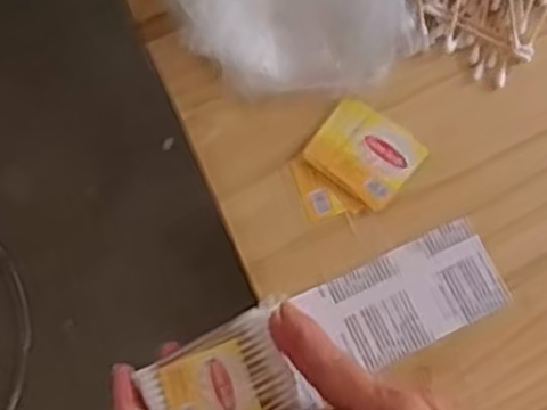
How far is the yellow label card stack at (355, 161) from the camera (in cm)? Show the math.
Edges: (324, 120), (406, 182)
True size: about 5.9 cm
Apparent size = sqrt((406 - 324)^2 + (182 - 120)^2) = 103 px
Focal length: about 860 px
Depth = focal length * true size / apparent size = 860 * 5.9 / 103 = 49.3 cm
